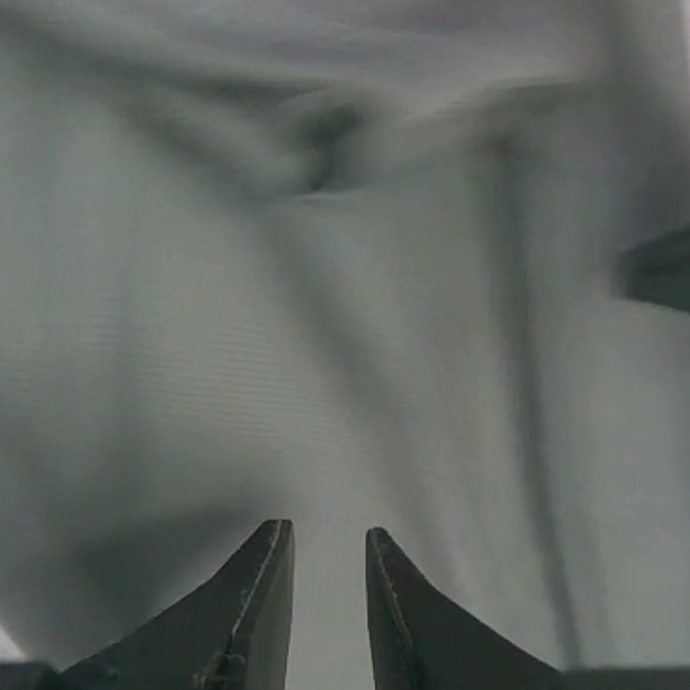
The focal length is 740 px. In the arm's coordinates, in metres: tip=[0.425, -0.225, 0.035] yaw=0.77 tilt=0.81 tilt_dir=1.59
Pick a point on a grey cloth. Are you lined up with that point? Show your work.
Grey cloth: at (134, 274)
Going straight down, the gripper lands at: (281, 514)
Offset right in the image ≈ -0.029 m
Offset up in the image ≈ 0.053 m
Image right, in the arm's axes = (cos(yaw), sin(yaw)) = (cos(0.77), sin(0.77)) = (0.718, 0.696)
Image up, in the arm's axes = (-sin(yaw), cos(yaw)) = (-0.696, 0.718)
Move = offset right · image right + offset up · image up = -0.029 · (0.718, 0.696) + 0.053 · (-0.696, 0.718) = (-0.058, 0.018) m
Goal = tip + move = (0.425, -0.225) + (-0.058, 0.018) = (0.367, -0.207) m
Length of the move = √((-0.058)² + 0.018²) = 0.061 m
Lined up (within 0.02 m)? 0.061 ≥ 0.02, so no
